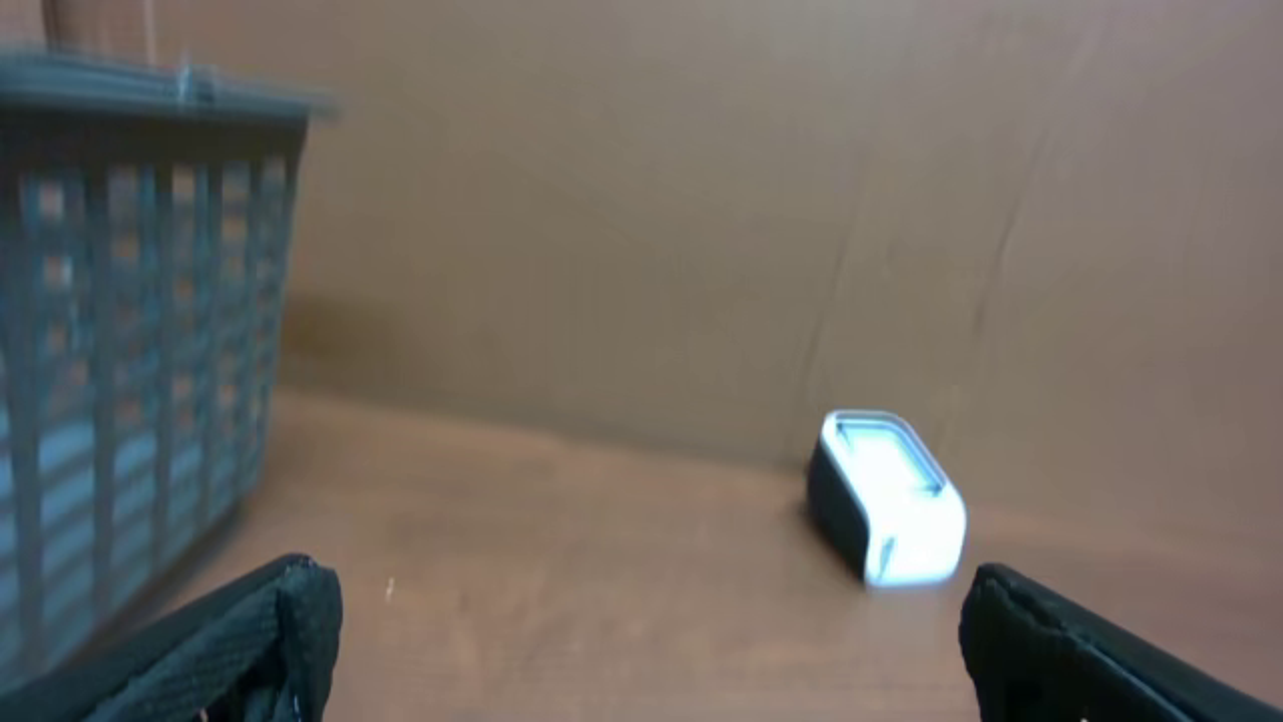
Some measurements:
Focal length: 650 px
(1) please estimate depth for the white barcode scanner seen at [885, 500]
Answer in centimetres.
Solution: The white barcode scanner seen at [885, 500] sits about 48.7 centimetres away.
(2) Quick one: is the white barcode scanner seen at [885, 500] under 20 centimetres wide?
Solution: Yes.
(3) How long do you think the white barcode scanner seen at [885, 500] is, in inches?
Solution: 5.9 inches or so.
